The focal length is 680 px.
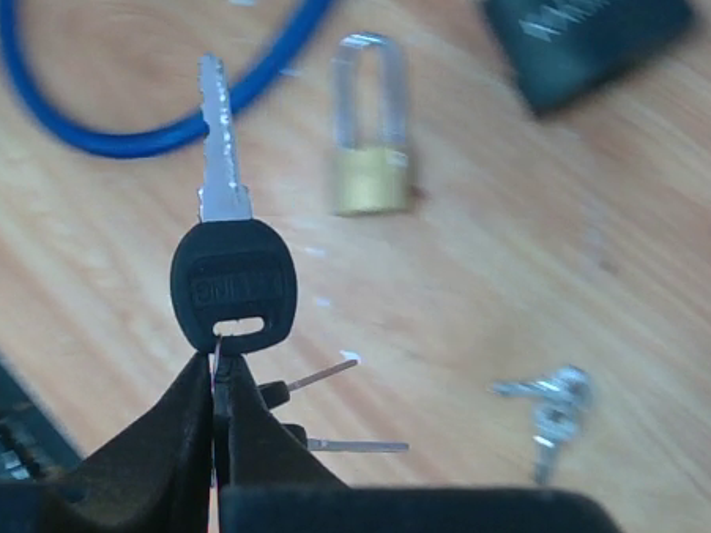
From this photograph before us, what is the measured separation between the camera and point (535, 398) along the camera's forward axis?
269 mm

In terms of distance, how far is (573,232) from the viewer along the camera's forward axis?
0.870ft

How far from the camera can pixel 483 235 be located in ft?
0.897

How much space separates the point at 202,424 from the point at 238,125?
0.220 metres

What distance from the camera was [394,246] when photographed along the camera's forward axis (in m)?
0.283

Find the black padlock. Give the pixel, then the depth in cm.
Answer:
(579, 3), 23.8 cm

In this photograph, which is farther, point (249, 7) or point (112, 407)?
point (112, 407)

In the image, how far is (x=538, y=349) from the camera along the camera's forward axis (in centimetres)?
26.9

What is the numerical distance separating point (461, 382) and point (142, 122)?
186mm

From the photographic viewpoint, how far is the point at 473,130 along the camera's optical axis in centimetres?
27.3

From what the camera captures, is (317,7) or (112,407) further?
(112,407)

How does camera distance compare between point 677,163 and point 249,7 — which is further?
point 249,7

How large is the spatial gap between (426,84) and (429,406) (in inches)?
5.06

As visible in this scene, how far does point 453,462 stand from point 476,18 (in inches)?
6.86

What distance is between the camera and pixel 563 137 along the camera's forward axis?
26.5 cm

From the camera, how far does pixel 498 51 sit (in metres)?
0.270

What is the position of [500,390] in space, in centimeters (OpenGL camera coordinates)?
(5.5, -4.8, -27.3)

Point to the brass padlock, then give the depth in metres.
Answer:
(369, 144), 0.283 metres

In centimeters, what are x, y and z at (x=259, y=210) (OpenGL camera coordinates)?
(-4.3, 2.5, -29.9)
